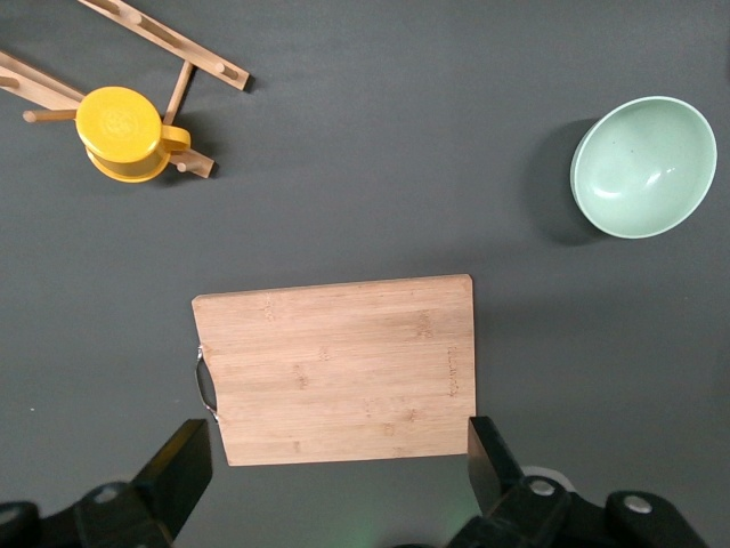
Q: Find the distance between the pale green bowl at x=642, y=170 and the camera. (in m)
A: 0.469
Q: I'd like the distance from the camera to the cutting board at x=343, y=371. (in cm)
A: 54.5
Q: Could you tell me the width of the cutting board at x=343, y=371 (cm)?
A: 32.6
